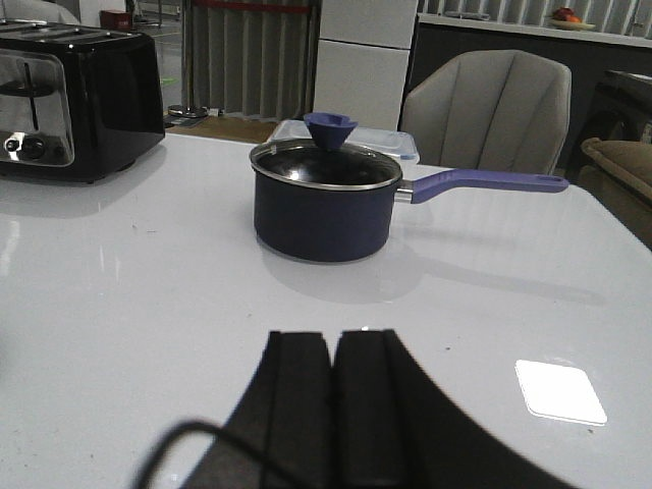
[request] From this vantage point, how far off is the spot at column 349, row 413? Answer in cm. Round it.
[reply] approximately 9 cm
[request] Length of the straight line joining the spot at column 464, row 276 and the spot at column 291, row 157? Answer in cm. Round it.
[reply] approximately 23 cm
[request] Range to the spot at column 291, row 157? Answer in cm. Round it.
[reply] approximately 57 cm
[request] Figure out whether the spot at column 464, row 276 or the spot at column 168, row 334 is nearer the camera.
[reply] the spot at column 168, row 334
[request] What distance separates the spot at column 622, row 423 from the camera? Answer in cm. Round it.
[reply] approximately 37 cm
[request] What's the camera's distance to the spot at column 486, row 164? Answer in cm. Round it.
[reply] approximately 164 cm
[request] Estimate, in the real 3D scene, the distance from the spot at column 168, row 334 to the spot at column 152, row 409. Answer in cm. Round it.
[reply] approximately 8 cm
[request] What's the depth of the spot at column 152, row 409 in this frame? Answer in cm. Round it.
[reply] approximately 34 cm
